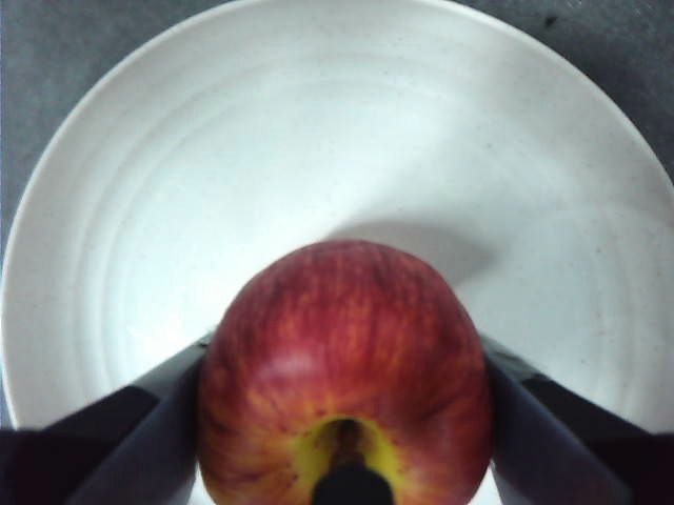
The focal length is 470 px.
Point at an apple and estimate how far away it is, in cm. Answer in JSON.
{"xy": [344, 358], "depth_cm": 8.3}
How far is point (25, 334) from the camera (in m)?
0.15
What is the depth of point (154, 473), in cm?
9.1
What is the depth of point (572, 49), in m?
0.14
